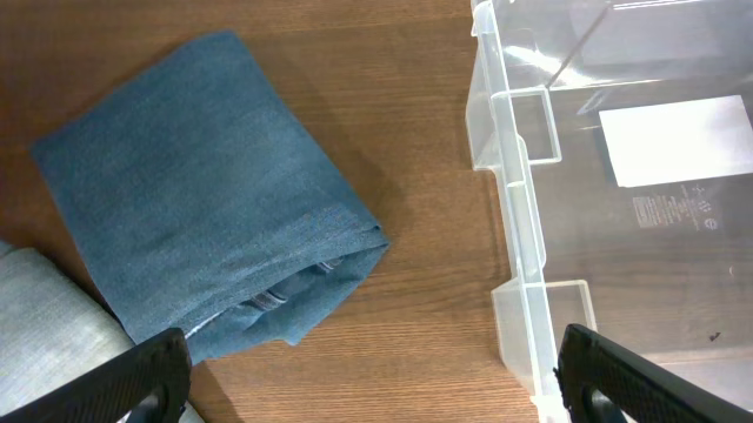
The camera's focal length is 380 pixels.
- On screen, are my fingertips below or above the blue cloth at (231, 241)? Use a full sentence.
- The fingertips appear below the blue cloth at (231, 241) in the shot.
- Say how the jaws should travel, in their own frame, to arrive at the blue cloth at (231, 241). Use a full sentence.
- Move the gripper 0.103 m left, 0.065 m down and 0.162 m forward.
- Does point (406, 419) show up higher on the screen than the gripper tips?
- No.
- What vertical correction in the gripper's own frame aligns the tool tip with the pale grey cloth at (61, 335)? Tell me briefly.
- The gripper should go 0.135 m down.
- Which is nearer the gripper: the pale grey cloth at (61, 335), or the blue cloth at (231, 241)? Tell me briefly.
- The blue cloth.
